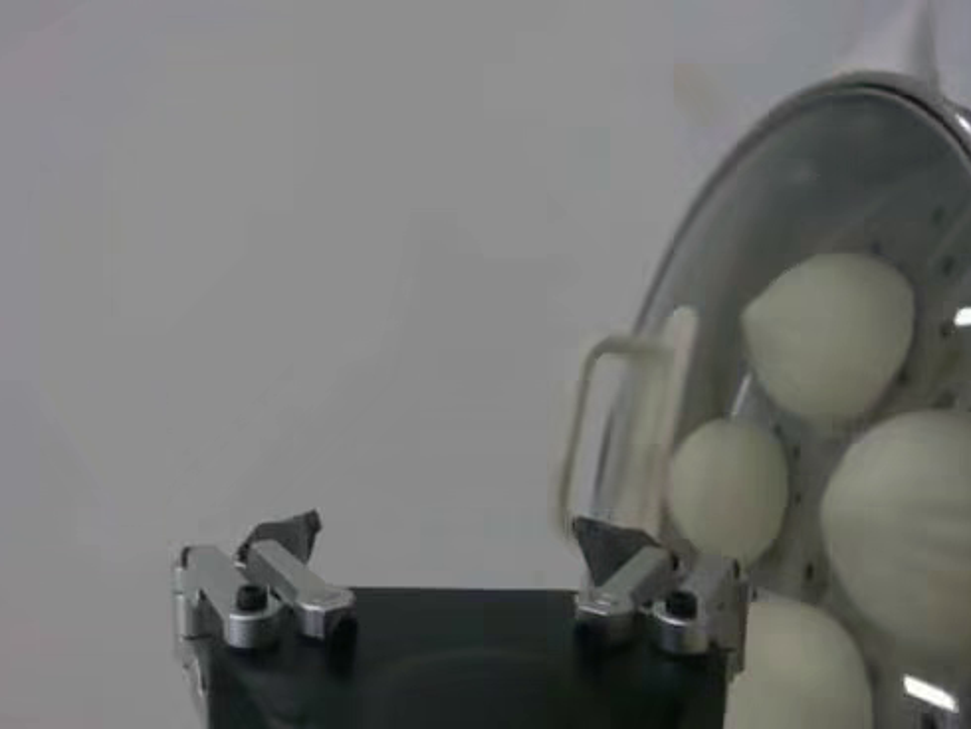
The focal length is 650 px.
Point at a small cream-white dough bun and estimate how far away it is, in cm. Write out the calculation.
Pixel: (827, 321)
Opposite edges: (770, 395), (895, 271)
Size in the image = sqrt((895 - 770)^2 + (395 - 271)^2) = 176 px
True size: about 7.3 cm
Depth = focal length * true size / size in the image = 650 * 7.3 / 176 = 27.0 cm
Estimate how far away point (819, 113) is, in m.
0.257
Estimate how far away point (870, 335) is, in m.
0.268
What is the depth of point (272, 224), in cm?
56.9
